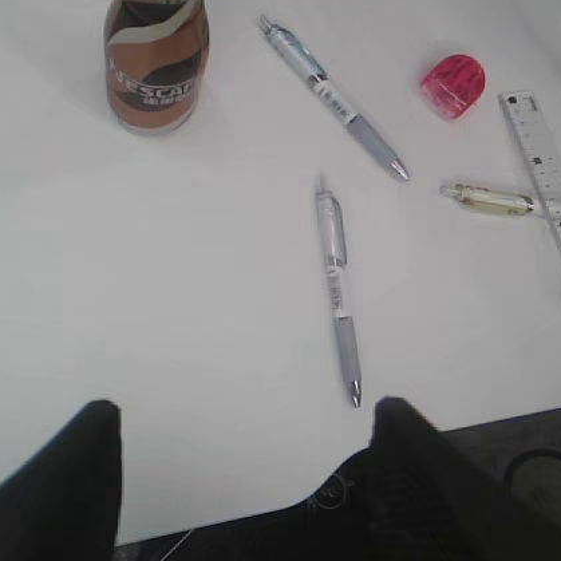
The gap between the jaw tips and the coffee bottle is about 25.4 centimeters.
